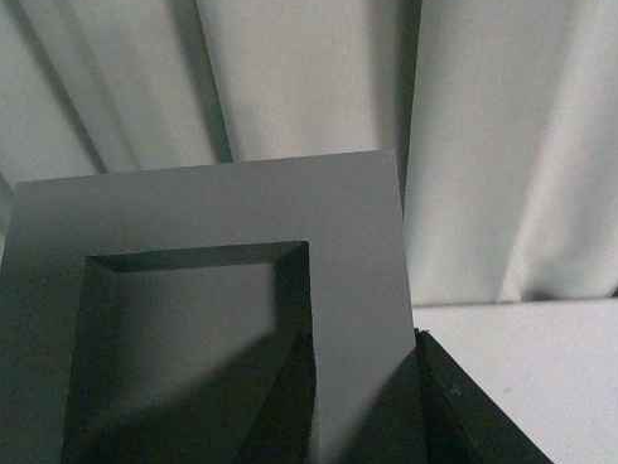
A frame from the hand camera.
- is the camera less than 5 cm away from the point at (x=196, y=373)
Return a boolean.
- false
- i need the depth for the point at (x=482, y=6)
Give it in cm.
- It's 22.8 cm away.
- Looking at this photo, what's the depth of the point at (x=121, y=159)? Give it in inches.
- Its depth is about 12.5 in.
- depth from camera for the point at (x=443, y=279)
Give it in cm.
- That's 40.8 cm.
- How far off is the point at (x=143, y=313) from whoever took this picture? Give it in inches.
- It's 4.3 in away.
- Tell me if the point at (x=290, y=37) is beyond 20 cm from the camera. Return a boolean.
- true
